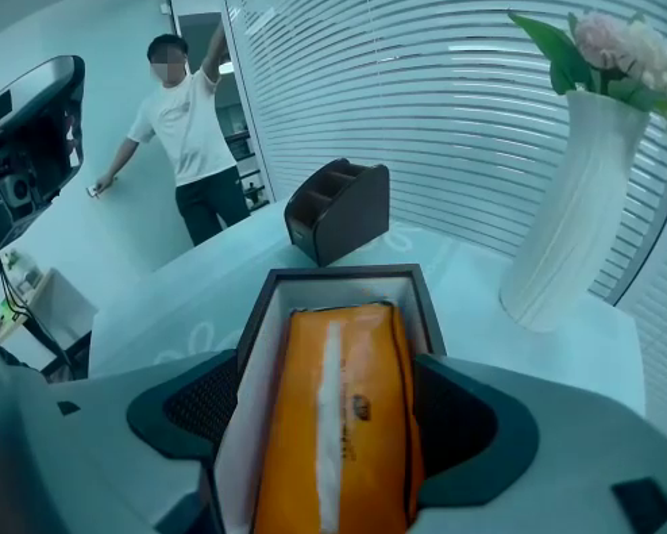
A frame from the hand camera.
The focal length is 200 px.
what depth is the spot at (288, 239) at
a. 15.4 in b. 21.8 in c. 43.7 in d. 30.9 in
a
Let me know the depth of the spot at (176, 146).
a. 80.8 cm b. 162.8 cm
a
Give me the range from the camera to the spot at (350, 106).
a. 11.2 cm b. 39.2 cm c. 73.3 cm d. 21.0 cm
b
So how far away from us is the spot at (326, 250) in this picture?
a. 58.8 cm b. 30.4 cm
b
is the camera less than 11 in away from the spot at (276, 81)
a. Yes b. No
b
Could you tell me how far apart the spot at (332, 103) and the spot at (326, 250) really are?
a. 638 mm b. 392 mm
b
